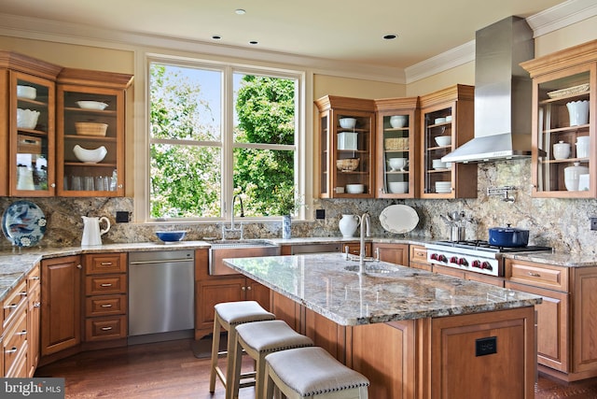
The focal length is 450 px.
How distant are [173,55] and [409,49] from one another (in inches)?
102

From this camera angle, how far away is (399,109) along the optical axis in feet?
17.1

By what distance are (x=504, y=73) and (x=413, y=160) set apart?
1328mm

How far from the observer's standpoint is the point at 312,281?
2352 millimetres

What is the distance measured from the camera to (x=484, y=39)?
172 inches

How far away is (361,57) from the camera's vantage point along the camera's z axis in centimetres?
535

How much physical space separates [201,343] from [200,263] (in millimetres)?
734

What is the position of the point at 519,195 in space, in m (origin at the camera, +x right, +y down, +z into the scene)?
(2.07, -0.03, 4.24)

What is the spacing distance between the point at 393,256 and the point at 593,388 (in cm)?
213

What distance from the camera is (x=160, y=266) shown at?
13.5ft

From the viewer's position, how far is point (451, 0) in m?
3.73

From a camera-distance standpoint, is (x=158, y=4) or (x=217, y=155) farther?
(x=217, y=155)

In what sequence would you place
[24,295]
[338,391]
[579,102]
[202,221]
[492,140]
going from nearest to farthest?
1. [338,391]
2. [24,295]
3. [579,102]
4. [492,140]
5. [202,221]

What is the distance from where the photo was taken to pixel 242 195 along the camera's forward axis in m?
5.18

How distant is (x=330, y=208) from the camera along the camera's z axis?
18.1ft

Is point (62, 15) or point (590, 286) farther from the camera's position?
point (62, 15)

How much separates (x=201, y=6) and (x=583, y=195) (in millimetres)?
3420

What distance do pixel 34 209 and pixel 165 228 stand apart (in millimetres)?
1190

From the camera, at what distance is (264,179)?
530cm

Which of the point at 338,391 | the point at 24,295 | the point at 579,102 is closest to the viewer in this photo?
the point at 338,391

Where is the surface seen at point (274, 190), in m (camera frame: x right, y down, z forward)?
(-0.28, -0.11, 5.36)

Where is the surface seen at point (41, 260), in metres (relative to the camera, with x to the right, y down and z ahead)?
(-2.00, 0.47, 3.52)

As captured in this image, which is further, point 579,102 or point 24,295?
point 579,102
